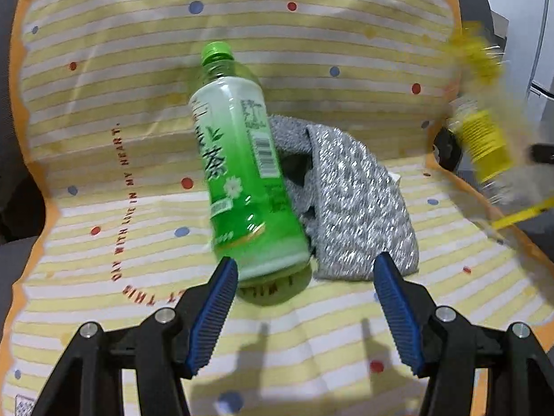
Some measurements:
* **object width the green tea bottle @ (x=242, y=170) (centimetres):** 5.5
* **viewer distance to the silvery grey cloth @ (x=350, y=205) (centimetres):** 20.9
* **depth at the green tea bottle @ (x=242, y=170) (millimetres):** 182
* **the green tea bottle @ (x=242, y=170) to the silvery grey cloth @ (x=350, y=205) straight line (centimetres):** 8.5
